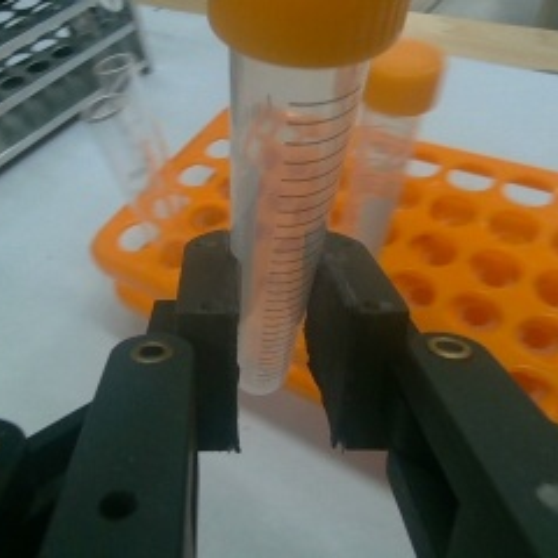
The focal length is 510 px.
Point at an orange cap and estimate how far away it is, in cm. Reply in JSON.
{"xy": [408, 66], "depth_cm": 12.1}
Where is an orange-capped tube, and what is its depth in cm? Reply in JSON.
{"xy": [305, 43], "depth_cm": 5.2}
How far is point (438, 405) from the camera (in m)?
0.063
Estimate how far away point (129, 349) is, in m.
0.074
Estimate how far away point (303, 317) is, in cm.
10.1
